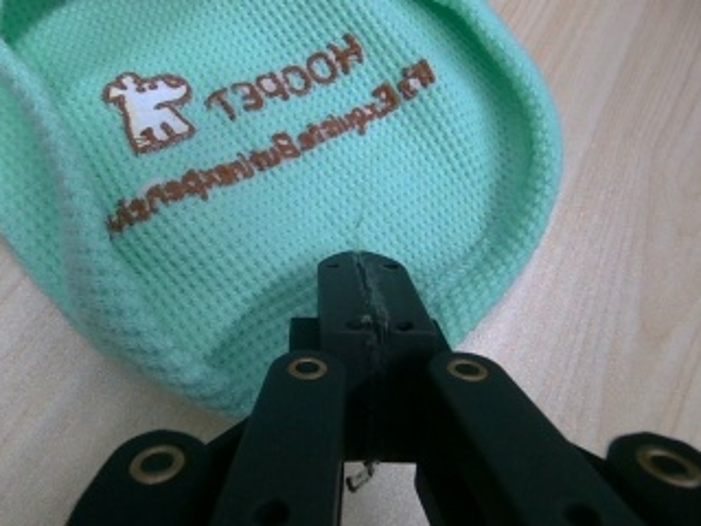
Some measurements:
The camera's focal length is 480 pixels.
**Give the depth of point (x=342, y=246) relative to the camera. Round it. Don't use digits.**
Ten centimetres

**Depth reading at point (x=452, y=470)? Round it. Don't use digits.**
Six centimetres

**Please tell me the depth of point (x=171, y=349) as seen from the camera. Round it. Don't use digits.**
Eight centimetres

**Check: point (x=222, y=58) nearer than 20 centimetres to camera? Reply YES or NO.**
YES

